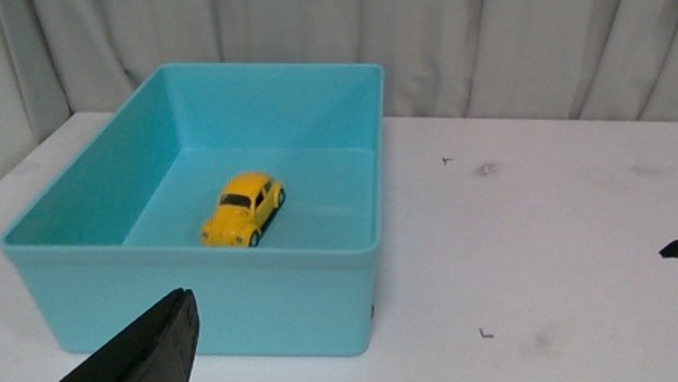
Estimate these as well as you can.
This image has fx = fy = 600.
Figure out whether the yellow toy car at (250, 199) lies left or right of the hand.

Left.

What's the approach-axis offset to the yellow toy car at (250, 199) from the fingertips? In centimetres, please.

34.2 centimetres.

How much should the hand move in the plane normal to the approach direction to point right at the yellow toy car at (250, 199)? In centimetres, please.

Left: 11.2 centimetres, then down: 20.4 centimetres.

